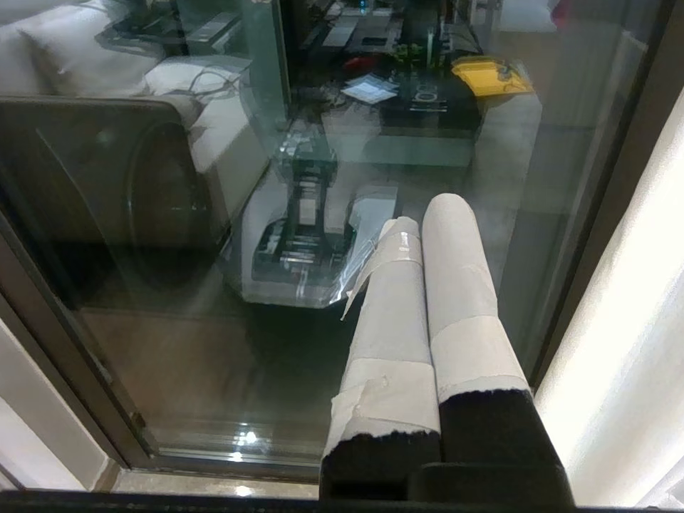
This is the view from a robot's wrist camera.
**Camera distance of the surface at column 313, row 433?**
119 centimeters

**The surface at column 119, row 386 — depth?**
117 centimeters

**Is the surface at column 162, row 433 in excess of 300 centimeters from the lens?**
No

